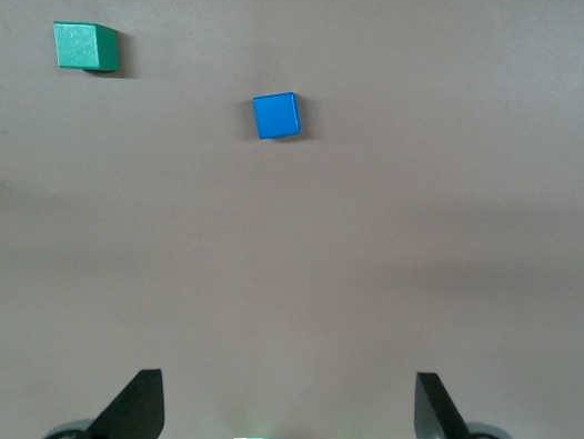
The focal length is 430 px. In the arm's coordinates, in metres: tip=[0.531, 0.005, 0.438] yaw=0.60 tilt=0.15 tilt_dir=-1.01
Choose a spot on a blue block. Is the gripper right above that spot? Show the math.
Blue block: at (277, 110)
Going straight down, the gripper lands at: (312, 186)
Error right in the picture ~ -0.040 m
Error up in the picture ~ 0.101 m
Picture right, in the arm's axes = (cos(yaw), sin(yaw)) = (cos(0.60), sin(0.60)) = (0.825, 0.565)
Picture up, in the arm's axes = (-sin(yaw), cos(yaw)) = (-0.565, 0.825)
Move = error right * picture right + error up * picture up = -0.040 * (0.825, 0.565) + 0.101 * (-0.565, 0.825) = (-0.090, 0.061) m
Goal = tip + move = (0.531, 0.005) + (-0.090, 0.061) = (0.441, 0.066) m
Distance to move = sqrt((-0.090)**2 + 0.061**2) = 0.109 m
Lined up (within 0.02 m)? 0.109 >= 0.02, so no
